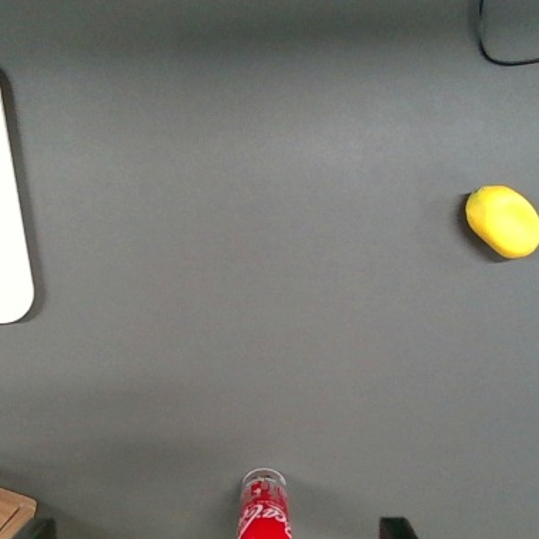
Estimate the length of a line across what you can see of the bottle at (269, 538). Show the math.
True size ≈ 5.2 cm
Edges: (237, 538), (292, 538)
Size in the image = 292 - 237 = 55 px
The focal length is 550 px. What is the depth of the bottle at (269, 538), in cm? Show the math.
Depth = focal length * true size / size in the image = 550 * 5.2 / 55 = 52.0 cm
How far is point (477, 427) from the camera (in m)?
0.612
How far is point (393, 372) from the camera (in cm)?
59.9
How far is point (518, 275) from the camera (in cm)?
57.7
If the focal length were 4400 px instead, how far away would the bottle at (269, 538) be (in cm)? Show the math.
Depth = focal length * true size / size in the image = 4400 * 5.2 / 55 = 416.0 cm
